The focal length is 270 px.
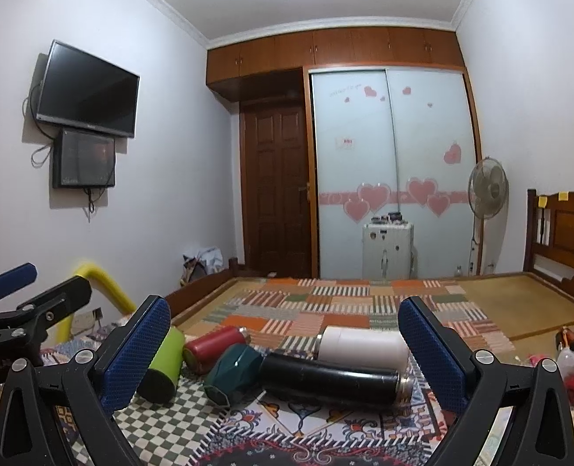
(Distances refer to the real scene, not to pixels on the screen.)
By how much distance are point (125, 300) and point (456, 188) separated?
264.8 centimetres

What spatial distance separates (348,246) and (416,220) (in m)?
0.64

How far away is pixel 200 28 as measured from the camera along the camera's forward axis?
1975 mm

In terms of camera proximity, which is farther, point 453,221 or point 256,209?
point 256,209

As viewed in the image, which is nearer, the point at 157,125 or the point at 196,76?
the point at 157,125

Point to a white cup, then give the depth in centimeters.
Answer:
(361, 346), 35.9 centimeters

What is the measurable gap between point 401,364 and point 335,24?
2734 millimetres

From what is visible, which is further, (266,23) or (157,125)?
(266,23)

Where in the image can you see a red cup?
[214, 346]

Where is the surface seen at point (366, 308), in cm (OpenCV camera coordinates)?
(34.3, 32.8, 110.6)

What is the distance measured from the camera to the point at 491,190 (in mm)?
1475

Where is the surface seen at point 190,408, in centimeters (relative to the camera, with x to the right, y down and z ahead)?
(-13.8, 25.5, 31.4)

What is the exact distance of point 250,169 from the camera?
307.9 centimetres

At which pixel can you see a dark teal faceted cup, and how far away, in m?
[232, 374], 0.333 m

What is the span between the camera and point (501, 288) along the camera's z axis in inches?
42.64

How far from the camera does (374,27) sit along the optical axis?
1.93m

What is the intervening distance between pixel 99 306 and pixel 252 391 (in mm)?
1372

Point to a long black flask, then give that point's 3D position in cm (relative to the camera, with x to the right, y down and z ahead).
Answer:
(335, 378), at (6.3, 18.8, 31.0)

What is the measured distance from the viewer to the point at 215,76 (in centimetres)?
237.3

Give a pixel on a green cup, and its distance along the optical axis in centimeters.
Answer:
(164, 365), 33.7 centimeters

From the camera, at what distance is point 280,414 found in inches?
12.25

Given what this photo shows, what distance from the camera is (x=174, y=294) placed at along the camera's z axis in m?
1.06
